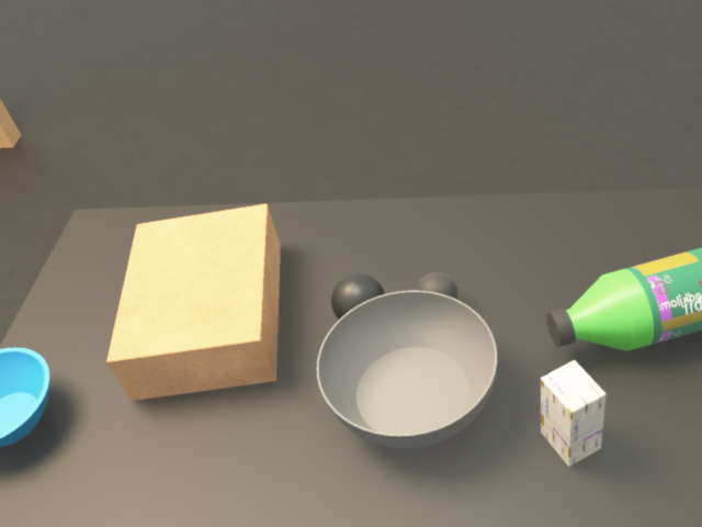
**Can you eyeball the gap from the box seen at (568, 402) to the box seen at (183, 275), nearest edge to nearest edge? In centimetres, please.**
24

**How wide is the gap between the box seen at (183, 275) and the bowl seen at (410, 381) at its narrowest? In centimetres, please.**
5

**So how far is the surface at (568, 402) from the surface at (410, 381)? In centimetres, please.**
16

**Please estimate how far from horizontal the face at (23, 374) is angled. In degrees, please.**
55

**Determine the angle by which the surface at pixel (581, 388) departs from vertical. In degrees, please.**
90

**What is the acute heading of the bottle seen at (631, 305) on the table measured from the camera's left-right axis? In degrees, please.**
12

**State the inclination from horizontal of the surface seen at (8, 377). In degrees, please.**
55

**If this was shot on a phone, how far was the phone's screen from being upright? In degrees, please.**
44

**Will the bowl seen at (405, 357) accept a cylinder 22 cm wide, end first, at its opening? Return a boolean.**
false

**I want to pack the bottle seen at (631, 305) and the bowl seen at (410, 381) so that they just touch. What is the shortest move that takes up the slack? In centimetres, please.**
5

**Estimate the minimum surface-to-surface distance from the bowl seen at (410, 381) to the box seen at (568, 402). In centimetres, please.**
4

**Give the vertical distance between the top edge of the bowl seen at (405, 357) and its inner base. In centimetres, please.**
5

